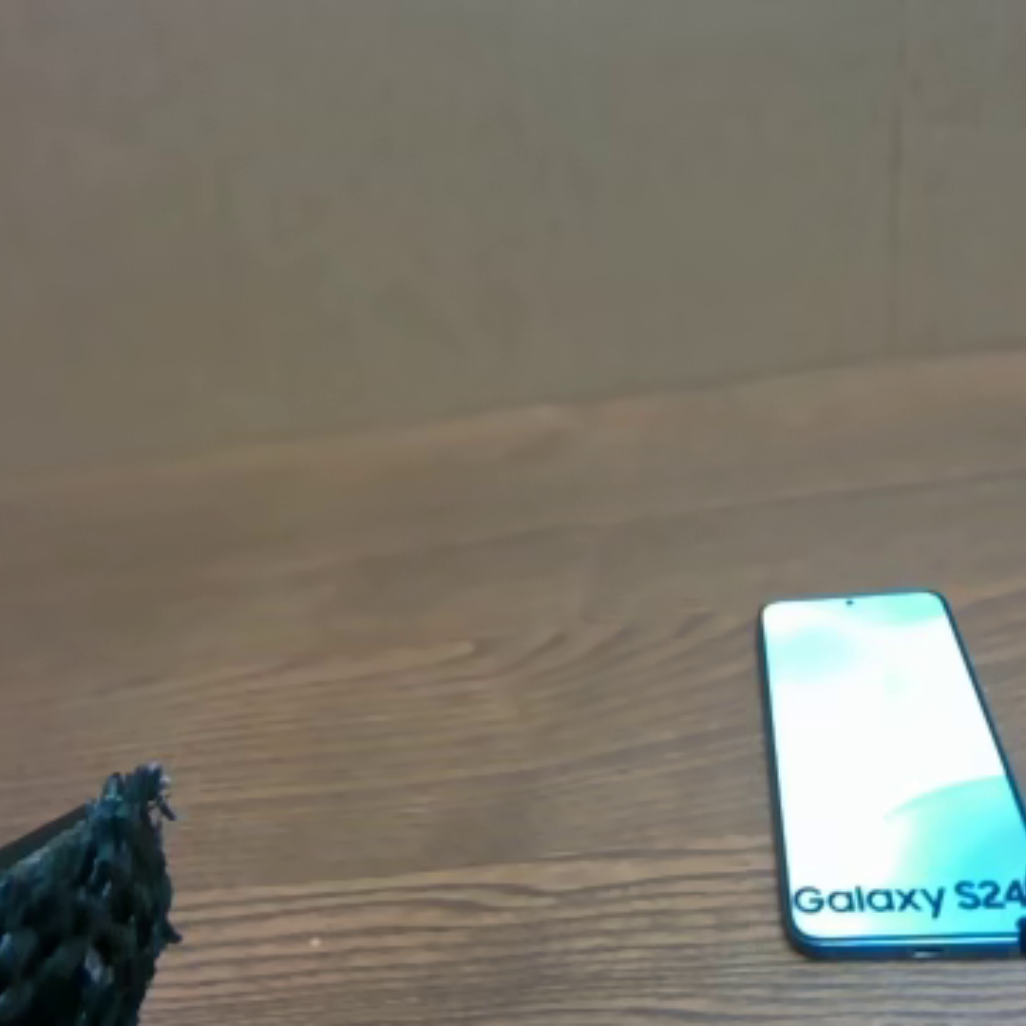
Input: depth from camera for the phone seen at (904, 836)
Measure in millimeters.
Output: 279 mm
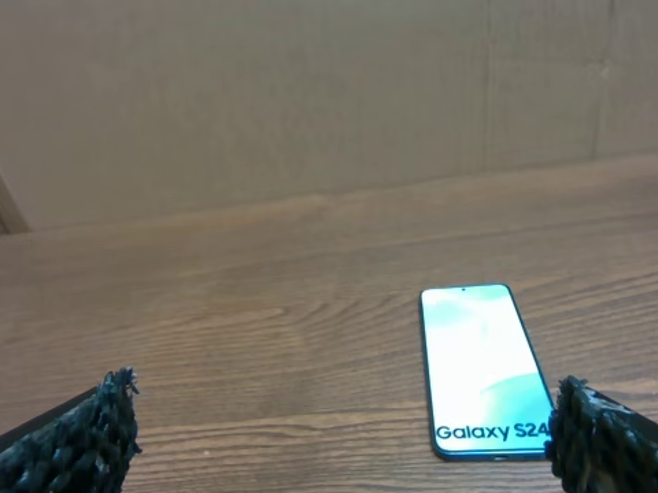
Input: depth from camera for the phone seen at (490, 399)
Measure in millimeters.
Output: 281 mm
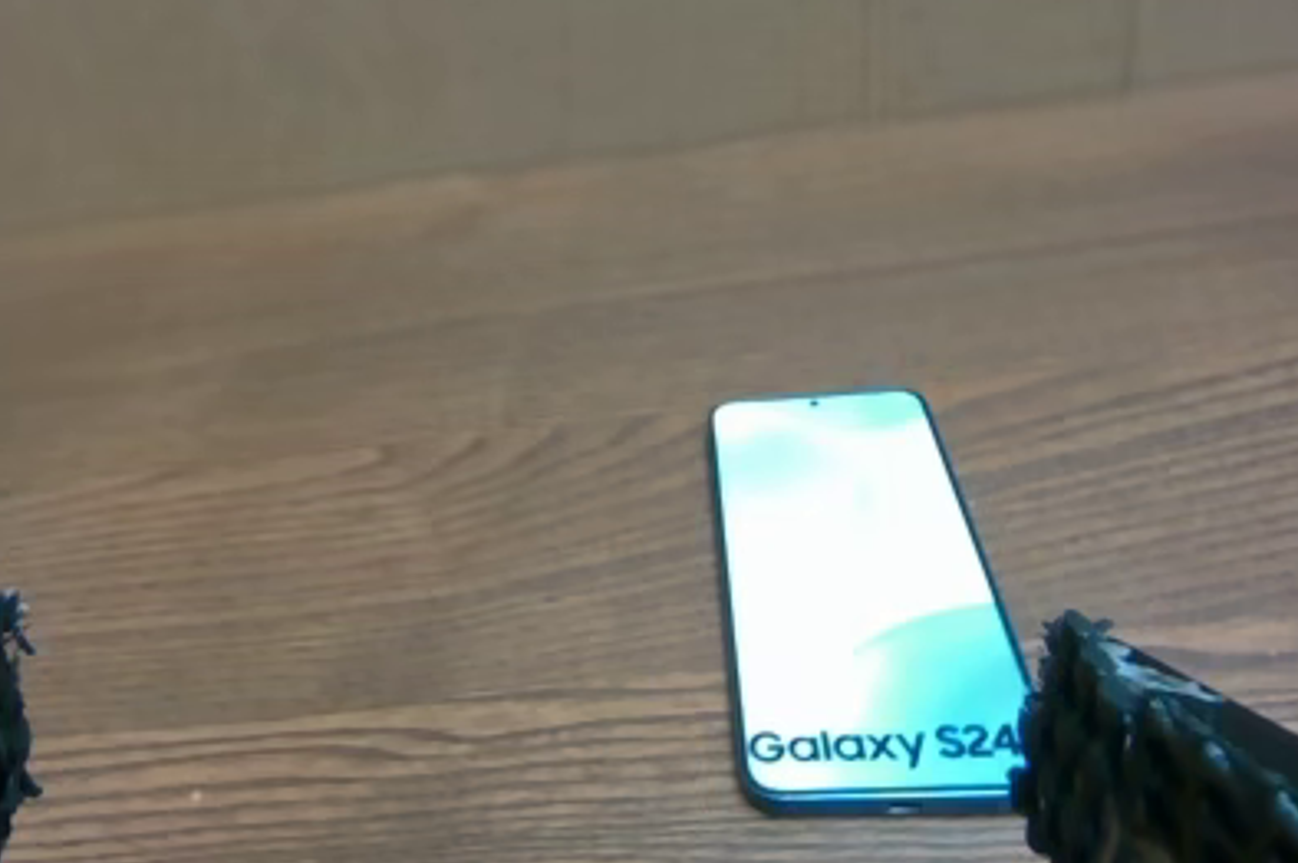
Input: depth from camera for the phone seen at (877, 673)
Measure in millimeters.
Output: 279 mm
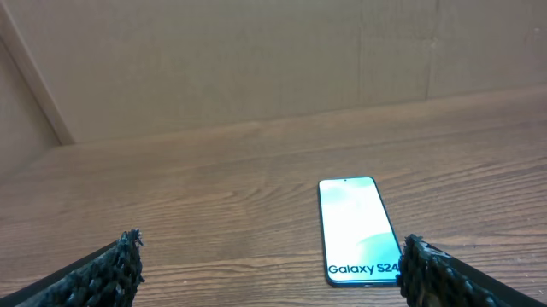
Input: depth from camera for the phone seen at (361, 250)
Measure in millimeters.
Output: 279 mm
